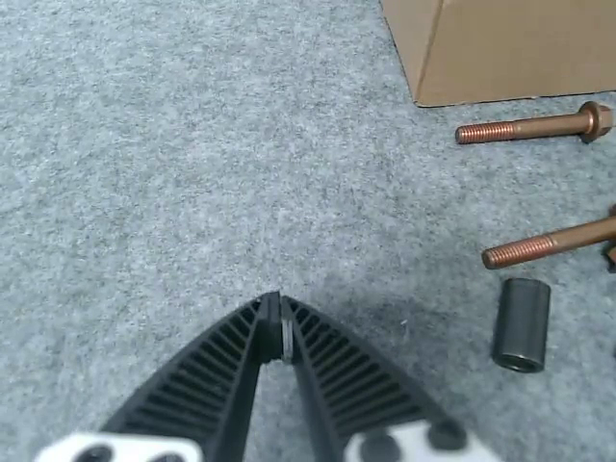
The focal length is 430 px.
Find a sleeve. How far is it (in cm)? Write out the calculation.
Position in the image: (520, 322)
Edge pixels: (516, 370), (525, 278)
Apparent span = √((525 − 516)² + (370 − 278)²) = 92 px
Real span ≈ 3.6 cm
Distance from the camera = focal length × real span ÷ apparent span = 430 × 3.6 ÷ 92 = 16.8 cm
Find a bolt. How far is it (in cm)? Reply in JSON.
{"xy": [529, 126], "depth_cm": 22.3}
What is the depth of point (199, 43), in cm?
27.4
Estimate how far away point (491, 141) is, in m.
0.230
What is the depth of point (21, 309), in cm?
18.8
